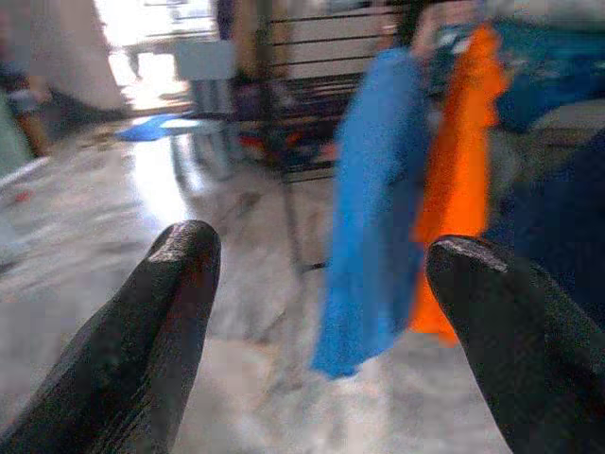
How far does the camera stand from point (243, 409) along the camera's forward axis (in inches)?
35.63

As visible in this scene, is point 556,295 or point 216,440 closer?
point 556,295

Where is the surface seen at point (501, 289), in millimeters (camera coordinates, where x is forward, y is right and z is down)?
(75, 37, 13)

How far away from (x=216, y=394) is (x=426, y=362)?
0.534 m

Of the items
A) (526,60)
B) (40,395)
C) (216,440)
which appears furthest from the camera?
(526,60)

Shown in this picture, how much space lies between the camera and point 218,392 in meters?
0.941

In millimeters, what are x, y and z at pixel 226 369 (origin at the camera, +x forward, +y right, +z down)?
(992, -213, 370)

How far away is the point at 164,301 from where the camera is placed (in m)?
0.065

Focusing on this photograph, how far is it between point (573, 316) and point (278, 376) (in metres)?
0.982

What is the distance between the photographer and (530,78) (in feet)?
3.475

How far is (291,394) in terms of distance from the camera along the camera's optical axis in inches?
36.57

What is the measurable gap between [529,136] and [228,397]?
1049 mm

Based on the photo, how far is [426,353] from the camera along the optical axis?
3.319ft

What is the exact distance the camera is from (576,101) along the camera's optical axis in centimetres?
100.5

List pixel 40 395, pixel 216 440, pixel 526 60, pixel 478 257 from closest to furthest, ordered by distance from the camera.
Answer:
pixel 40 395, pixel 478 257, pixel 216 440, pixel 526 60

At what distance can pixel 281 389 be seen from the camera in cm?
94.2

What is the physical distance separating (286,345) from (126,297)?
1.029 m

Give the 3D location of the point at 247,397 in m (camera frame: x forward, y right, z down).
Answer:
(0.926, -0.149, 0.414)

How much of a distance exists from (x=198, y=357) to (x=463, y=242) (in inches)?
2.65

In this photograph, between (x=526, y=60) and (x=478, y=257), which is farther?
(x=526, y=60)

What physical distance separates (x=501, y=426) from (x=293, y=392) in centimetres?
93.9

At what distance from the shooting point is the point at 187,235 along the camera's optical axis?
0.086m

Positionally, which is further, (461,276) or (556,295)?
(461,276)
